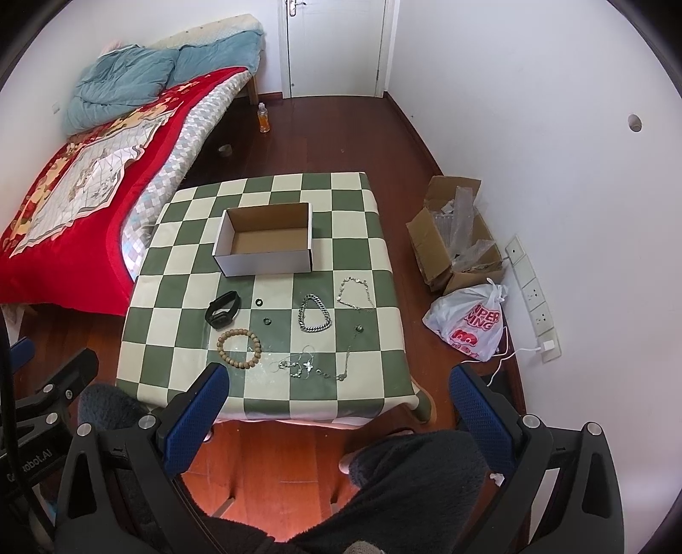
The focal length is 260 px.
Prompt: Between the point at 480,422 and the point at 345,125, what's closest to the camera? Tell me briefly.
Response: Looks like the point at 480,422.

Prompt: Say how much deeper the point at 407,183 sits than the point at 251,192. Tell me briefly.
Response: It's 733mm farther away.

Prompt: At what distance from the camera does the point at 317,399 appear? Tell me briefly.
Response: 395mm.

Prompt: If I'm looking through this camera, how far away is the point at 314,316? Tell me briefly.
Response: The camera is 466mm from the point at 314,316.

Prompt: Estimate how far from the lens the point at 306,69 is. Tell me briefly.
Response: Roughly 1725mm.

Prompt: need distance the point at 480,422 to the point at 317,399
Tell me briefly.
Response: Close to 355mm.

